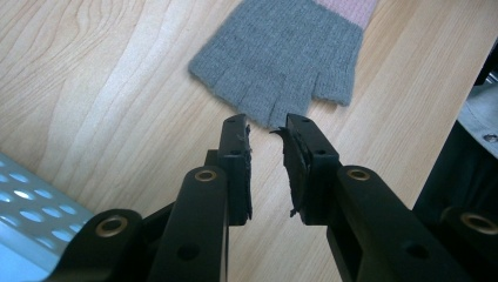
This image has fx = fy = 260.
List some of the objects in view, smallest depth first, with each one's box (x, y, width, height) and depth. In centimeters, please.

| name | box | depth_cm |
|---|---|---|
| light blue plastic basket | [0, 153, 93, 129] | 10.5 |
| gray fingerless glove | [189, 0, 187, 128] | 18.5 |

